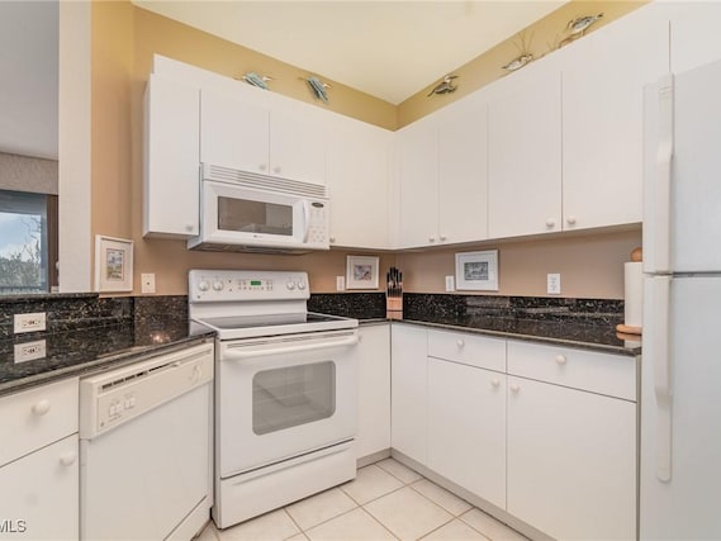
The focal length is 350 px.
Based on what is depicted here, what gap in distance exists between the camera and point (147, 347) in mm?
1167

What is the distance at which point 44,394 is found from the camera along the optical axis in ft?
2.78

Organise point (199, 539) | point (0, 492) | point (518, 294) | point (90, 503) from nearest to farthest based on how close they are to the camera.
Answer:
point (0, 492), point (90, 503), point (199, 539), point (518, 294)

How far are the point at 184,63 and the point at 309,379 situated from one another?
5.91 feet

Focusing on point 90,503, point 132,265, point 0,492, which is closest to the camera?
point 0,492

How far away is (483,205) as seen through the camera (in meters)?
2.02

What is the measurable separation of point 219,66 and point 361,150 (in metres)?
1.03

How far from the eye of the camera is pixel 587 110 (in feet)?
5.31

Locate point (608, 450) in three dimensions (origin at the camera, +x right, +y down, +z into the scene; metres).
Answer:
(0.88, 0.64, 1.30)

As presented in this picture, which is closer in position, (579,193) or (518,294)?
(579,193)

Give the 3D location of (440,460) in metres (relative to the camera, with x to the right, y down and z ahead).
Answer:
(0.42, 1.01, 1.90)

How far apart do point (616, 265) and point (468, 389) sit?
3.06 feet

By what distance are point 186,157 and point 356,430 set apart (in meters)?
1.73

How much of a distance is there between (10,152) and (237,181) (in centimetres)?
399

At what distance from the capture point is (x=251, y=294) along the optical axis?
2107mm

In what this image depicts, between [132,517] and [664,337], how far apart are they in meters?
1.76

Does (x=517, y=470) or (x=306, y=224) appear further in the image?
(x=306, y=224)

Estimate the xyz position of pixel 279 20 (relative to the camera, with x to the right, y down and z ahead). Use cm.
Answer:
(-48, -146, 203)

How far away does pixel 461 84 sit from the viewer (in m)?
2.51

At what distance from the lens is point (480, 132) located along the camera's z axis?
6.64 feet

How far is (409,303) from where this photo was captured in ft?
9.38

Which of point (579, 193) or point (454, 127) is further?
point (454, 127)

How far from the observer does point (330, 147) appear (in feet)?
7.43
